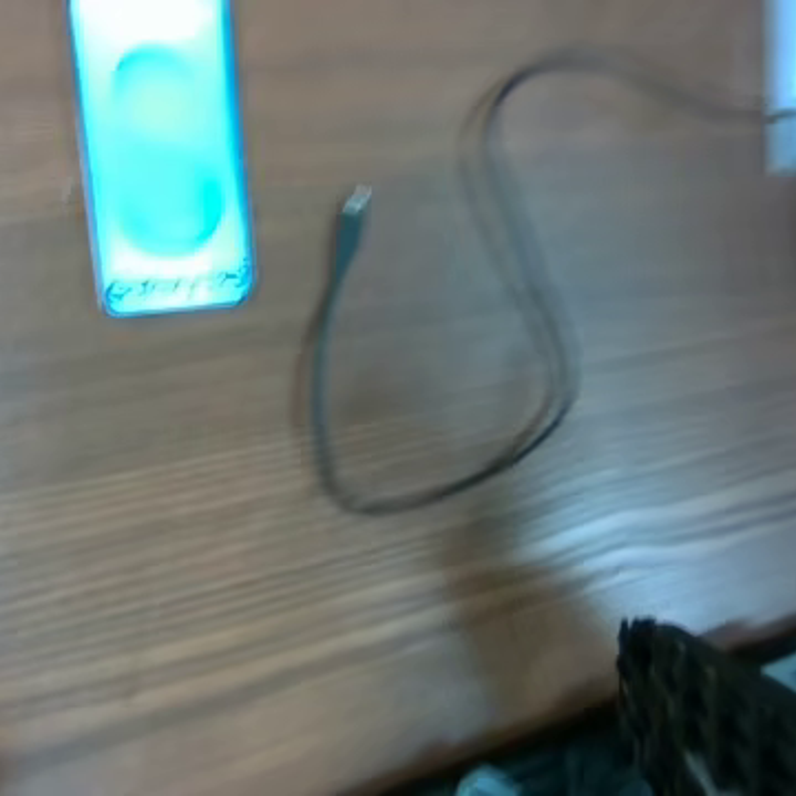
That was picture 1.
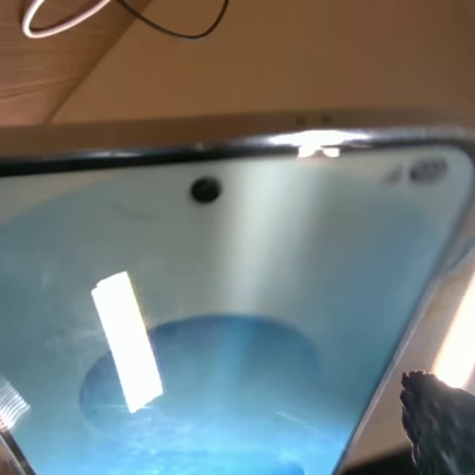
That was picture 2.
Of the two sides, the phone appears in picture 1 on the left.
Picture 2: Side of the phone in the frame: left.
